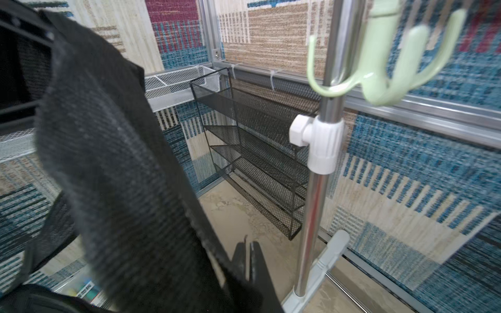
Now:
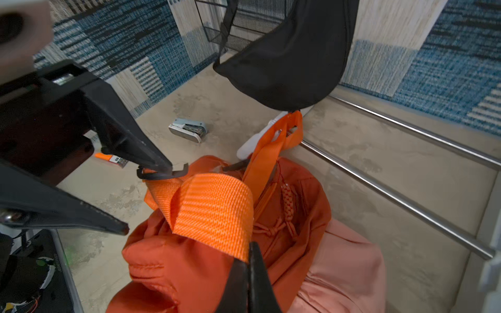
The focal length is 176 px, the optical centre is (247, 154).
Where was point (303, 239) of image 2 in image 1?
out of view
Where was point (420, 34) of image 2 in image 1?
[439, 251]
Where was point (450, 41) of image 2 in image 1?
[479, 275]
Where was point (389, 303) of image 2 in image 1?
out of view
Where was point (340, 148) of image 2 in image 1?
out of view
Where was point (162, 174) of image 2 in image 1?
moved
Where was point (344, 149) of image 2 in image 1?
out of view
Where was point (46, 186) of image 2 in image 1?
moved
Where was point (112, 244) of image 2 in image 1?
out of view
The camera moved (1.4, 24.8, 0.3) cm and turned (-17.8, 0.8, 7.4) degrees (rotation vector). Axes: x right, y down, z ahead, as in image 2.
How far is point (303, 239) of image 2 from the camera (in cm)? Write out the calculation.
In image 1: out of view, so can't triangulate
Depth by eye ≈ 25.7 cm
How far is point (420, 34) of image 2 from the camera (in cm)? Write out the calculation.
In image 1: (439, 251)
Lens distortion: small, but non-square pixels can throw off triangulation
Depth by eye ≈ 36.3 cm
